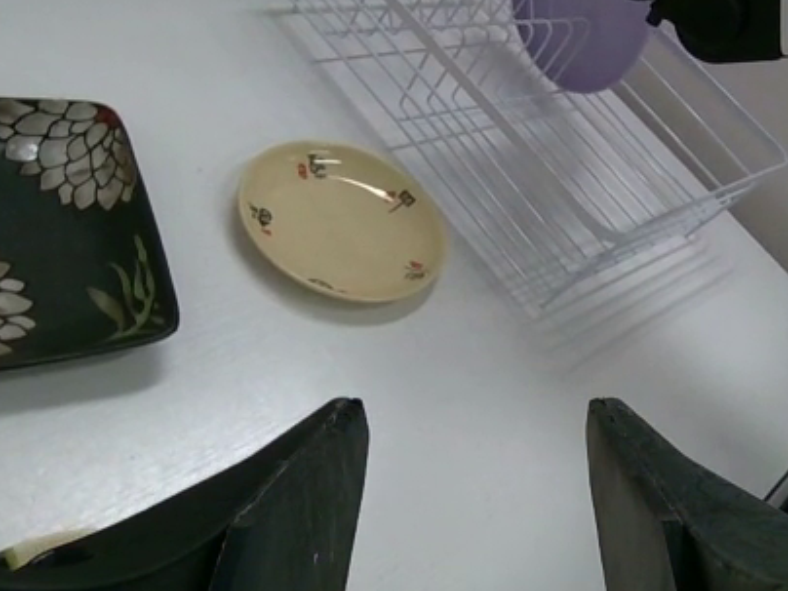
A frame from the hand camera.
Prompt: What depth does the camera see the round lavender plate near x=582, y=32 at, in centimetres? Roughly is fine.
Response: 74 cm

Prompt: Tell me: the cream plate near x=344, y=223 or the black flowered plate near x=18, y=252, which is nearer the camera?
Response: the black flowered plate

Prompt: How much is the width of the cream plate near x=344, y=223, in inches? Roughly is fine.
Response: 6 in

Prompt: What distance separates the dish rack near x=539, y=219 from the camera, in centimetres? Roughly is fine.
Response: 67 cm

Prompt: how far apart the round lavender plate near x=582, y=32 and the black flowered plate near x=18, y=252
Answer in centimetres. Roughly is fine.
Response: 53 cm

